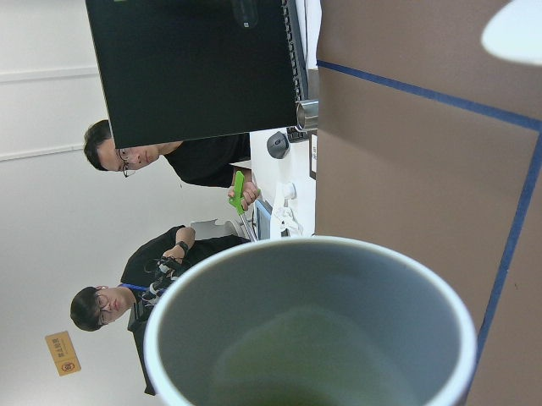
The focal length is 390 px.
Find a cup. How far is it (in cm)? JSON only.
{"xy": [317, 320], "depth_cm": 15.5}
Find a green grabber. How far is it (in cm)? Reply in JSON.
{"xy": [234, 200], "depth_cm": 142.8}
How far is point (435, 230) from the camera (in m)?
0.482
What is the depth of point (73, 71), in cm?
218.4
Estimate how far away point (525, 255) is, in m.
0.374
